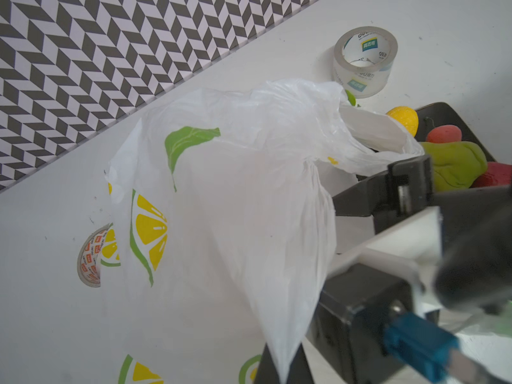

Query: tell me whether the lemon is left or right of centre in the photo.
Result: right
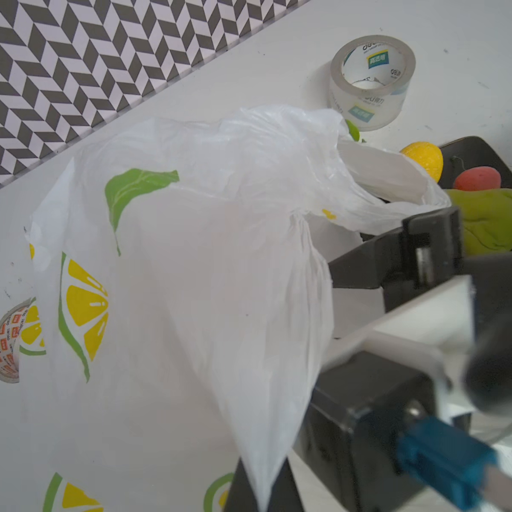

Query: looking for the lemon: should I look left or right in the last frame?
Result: right
